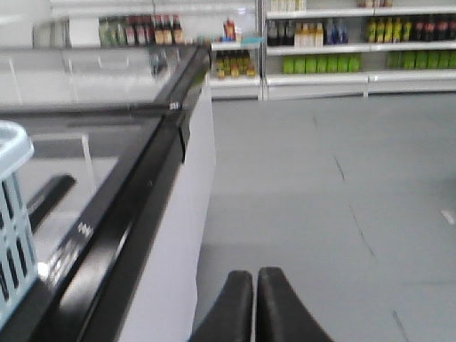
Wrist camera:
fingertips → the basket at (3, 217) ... 310 mm
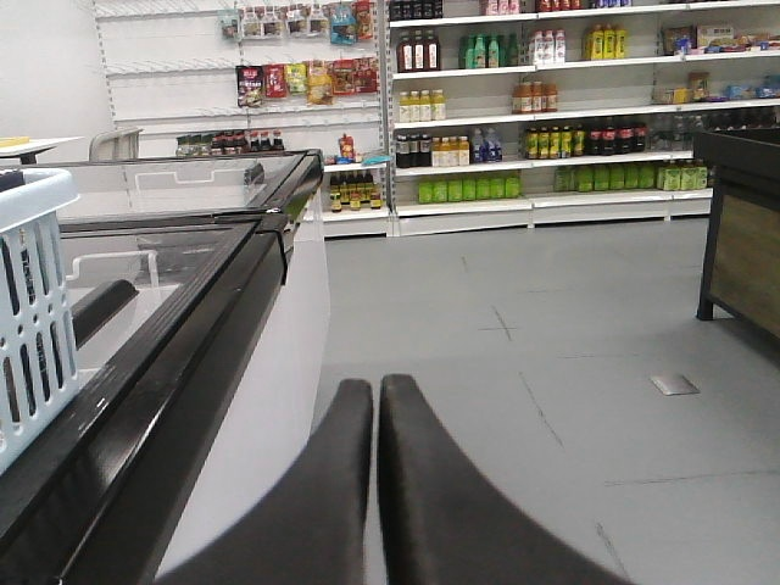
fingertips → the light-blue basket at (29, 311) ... 304 mm
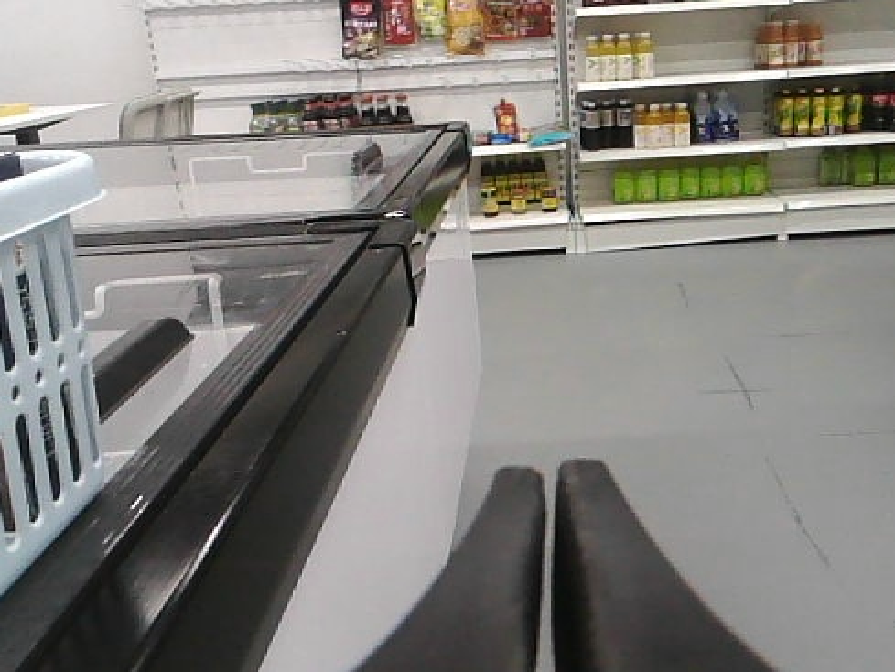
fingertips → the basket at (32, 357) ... 307 mm
